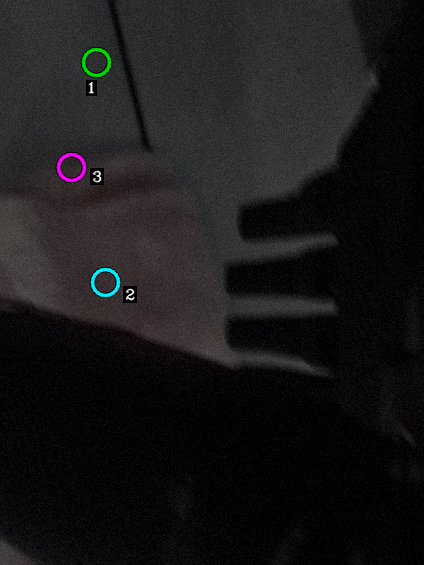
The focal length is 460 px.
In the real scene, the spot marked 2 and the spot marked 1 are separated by 22.2 cm, point to point.
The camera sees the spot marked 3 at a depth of 43.1 cm.
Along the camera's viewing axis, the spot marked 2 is 36.2 cm out.
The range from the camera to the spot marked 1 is 45.6 cm.
